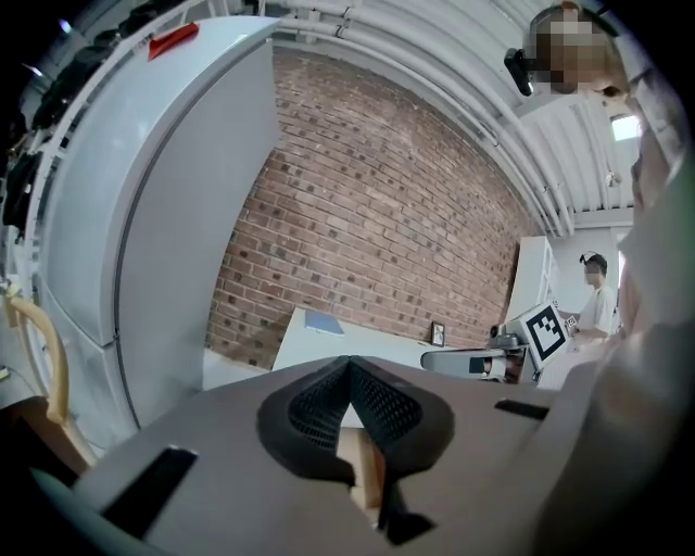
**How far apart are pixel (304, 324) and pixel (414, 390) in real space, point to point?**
Approximately 581 millimetres.

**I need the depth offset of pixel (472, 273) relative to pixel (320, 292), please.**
Estimated 250 millimetres.

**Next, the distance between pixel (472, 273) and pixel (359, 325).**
Close to 933 millimetres.

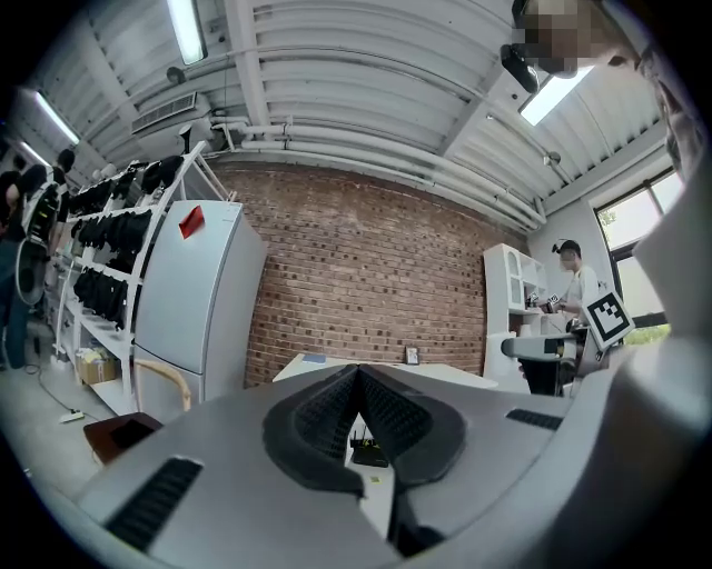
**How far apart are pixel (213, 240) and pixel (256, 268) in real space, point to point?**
Approximately 438 millimetres.

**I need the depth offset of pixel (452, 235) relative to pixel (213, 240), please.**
Estimated 970 millimetres.

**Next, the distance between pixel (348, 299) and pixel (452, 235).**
Close to 1301 millimetres.

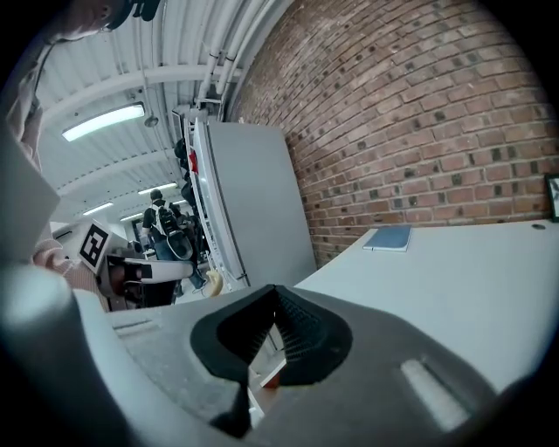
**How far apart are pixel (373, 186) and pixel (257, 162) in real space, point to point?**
Approximately 604 millimetres.

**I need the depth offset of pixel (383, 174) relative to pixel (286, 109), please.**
Estimated -307 millimetres.

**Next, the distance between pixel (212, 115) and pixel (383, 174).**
Close to 2221 millimetres.

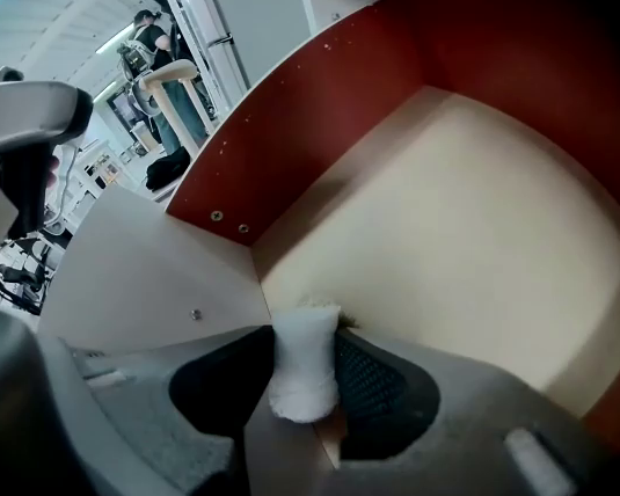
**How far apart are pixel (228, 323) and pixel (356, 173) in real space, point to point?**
Approximately 155 millimetres.

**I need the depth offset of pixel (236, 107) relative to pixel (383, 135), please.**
Estimated -39 millimetres.

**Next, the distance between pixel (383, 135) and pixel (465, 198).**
Close to 92 millimetres.

